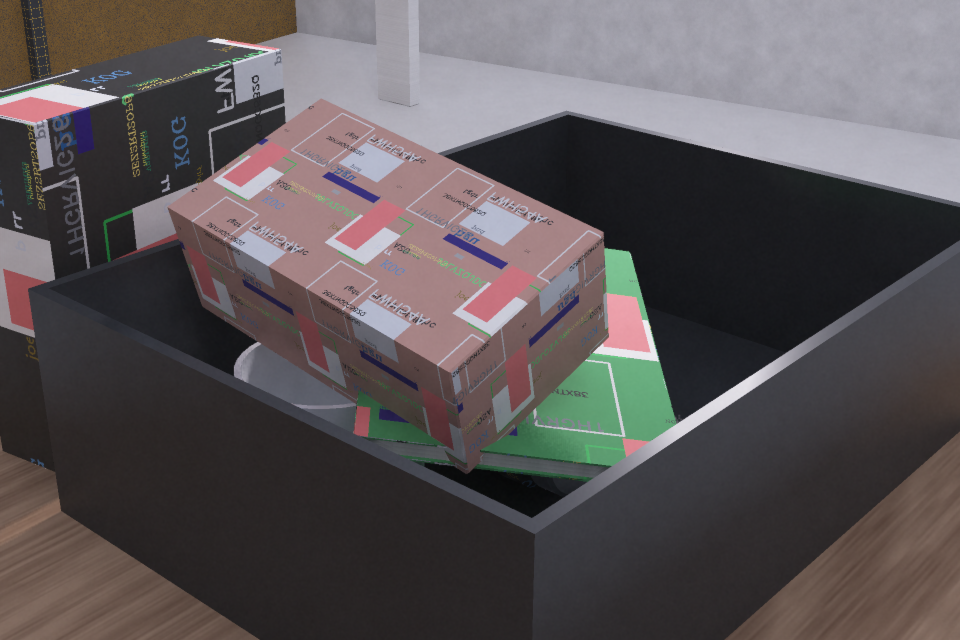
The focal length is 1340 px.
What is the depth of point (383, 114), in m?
3.573
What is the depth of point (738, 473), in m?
0.537
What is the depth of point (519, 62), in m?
4.025
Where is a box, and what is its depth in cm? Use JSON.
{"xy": [397, 275], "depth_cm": 55.1}
